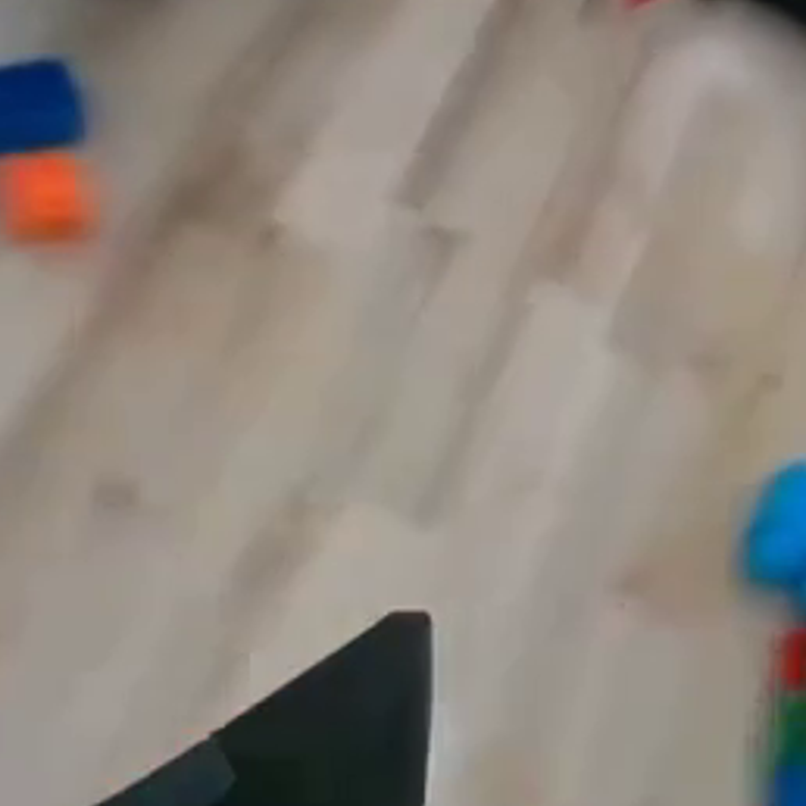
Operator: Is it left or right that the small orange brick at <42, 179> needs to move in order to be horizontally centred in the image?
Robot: right
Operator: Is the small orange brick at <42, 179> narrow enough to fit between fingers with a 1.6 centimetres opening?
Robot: nope
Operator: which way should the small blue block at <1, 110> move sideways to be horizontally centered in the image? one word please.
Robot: right
